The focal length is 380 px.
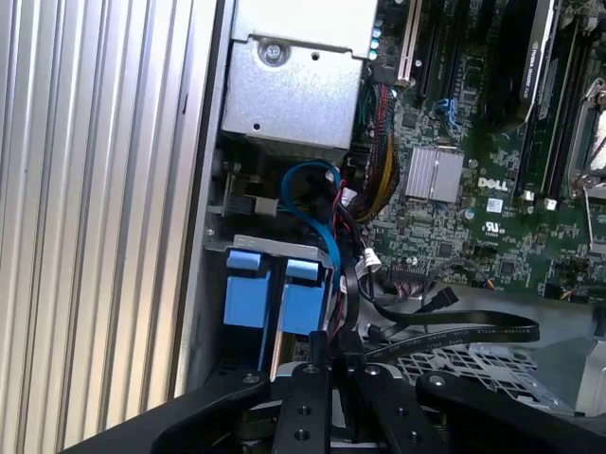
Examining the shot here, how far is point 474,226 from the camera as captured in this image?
1.073ft

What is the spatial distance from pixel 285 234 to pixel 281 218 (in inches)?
0.57

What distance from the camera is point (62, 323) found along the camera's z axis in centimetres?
36.0

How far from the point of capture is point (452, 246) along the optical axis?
0.33 meters

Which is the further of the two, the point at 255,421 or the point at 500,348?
the point at 500,348

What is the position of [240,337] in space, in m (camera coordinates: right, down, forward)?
(-0.057, 0.095, 0.334)

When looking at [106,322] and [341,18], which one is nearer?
[341,18]

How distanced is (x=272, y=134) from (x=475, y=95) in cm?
22.1

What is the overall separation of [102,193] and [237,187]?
194mm

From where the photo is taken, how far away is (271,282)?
0.672 feet

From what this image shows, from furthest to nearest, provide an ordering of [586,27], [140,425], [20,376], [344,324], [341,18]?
1. [20,376]
2. [586,27]
3. [344,324]
4. [341,18]
5. [140,425]

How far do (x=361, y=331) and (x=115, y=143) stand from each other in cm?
28.8

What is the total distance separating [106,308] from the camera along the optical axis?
1.177ft

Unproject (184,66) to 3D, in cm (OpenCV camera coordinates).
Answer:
(-10.9, -15.1, 34.1)

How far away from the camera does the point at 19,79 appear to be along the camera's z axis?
34.1 cm

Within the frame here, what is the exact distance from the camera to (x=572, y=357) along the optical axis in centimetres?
26.8

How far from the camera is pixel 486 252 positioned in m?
0.33
